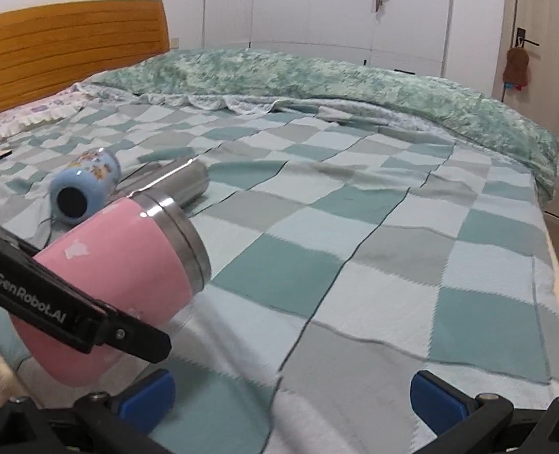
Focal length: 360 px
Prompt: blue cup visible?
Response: yes

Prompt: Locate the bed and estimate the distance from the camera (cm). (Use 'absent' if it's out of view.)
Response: (x=391, y=229), 42.5 centimeters

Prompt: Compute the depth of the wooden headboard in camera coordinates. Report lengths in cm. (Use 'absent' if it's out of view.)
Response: around 133.3 centimeters

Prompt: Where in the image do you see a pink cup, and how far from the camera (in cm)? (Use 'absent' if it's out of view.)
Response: (x=123, y=277), 17.4 centimeters

